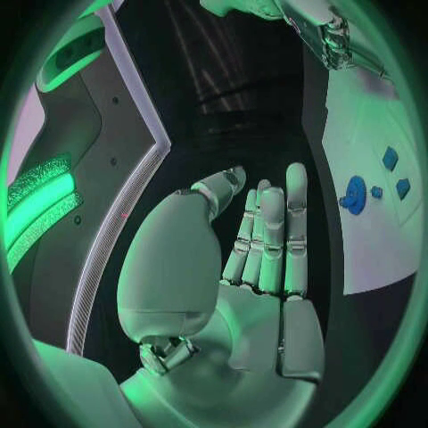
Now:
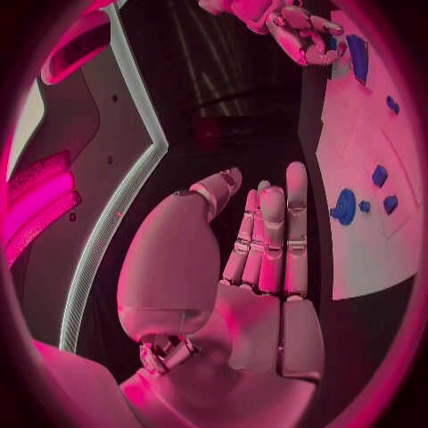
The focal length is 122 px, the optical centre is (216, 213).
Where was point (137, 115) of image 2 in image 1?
[139, 115]
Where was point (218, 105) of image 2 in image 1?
[219, 101]
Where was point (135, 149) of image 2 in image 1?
[138, 149]
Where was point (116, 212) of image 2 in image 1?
[121, 212]
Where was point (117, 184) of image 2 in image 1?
[121, 185]
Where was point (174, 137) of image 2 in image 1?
[176, 136]
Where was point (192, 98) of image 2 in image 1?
[193, 95]
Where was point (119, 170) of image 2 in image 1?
[123, 171]
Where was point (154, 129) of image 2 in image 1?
[156, 129]
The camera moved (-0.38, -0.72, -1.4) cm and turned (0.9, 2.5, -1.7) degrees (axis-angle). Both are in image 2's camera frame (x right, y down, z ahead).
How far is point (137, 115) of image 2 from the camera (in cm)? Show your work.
In image 1: (139, 115)
Lens distortion: too large to triangulate
Depth ~ 100.6 cm
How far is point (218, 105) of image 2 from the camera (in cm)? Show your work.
In image 1: (219, 101)
Lens distortion: too large to triangulate
Depth ~ 116.4 cm
